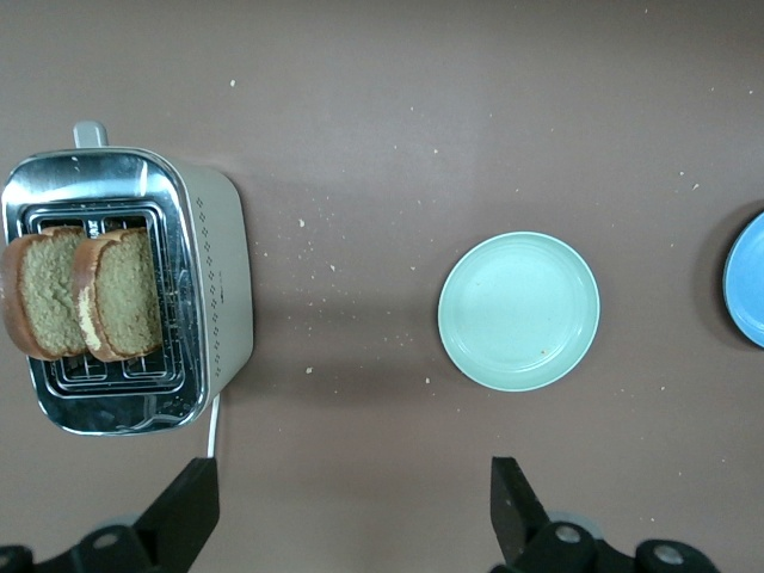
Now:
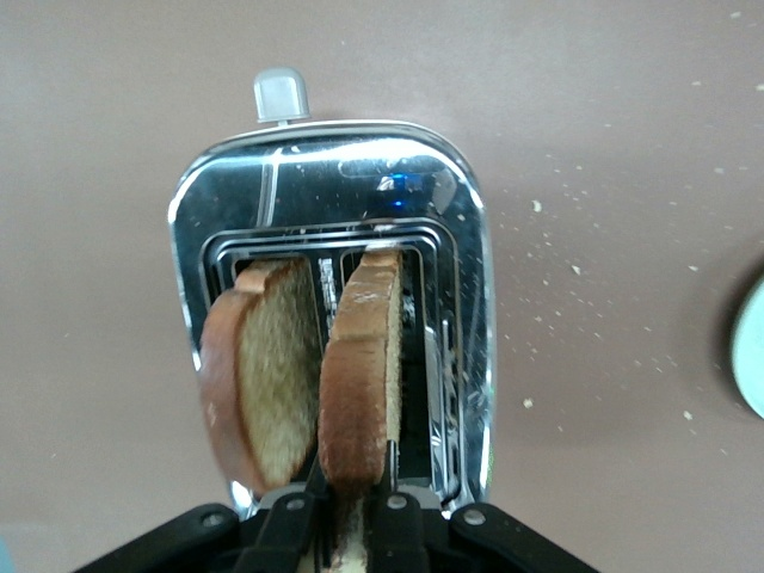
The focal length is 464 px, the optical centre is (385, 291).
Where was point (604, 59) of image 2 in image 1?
[336, 130]
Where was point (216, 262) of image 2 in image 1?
[29, 221]
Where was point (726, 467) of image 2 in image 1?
[462, 423]
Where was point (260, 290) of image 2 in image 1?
[50, 235]
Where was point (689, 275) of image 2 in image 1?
[411, 273]
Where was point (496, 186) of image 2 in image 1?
[273, 209]
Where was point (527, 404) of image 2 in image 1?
[308, 371]
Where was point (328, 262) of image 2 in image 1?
[95, 222]
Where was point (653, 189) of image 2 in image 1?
[378, 213]
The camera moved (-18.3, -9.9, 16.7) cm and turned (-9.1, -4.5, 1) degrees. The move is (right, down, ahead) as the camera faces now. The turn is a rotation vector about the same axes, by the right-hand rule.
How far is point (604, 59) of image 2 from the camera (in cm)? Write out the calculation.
Same point in image 1: (336, 130)
Lens distortion: small
Without the rotation = (336, 130) rotated by (9.1, 4.5, -1) degrees = (367, 44)
Shift in x = 367 − 604 = -237 px
Pixels from centre = 367 − 385 = -18 px
Depth = (focal length × move right − pixels from centre × move ahead) ÷ shift = (464 × (-18.3) − (-18) × 16.7) ÷ (-237) = (-8491.2 − (-300.6)) ÷ (-237) = -8190.6 ÷ (-237) = 34.6 cm
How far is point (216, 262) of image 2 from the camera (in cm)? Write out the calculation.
Same point in image 1: (29, 221)
Lens distortion: small
Without the rotation = (29, 221) rotated by (9.1, 4.5, -1) degrees = (71, 155)
Shift in x = 71 − 216 = -145 px
Pixels from centre = 71 − 385 = -314 px
Depth = (focal length × move right − pixels from centre × move ahead) ÷ shift = (464 × (-18.3) − (-314) × 16.7) ÷ (-145) = (-8491.2 − (-5243.8)) ÷ (-145) = -3247.4 ÷ (-145) = 22.4 cm
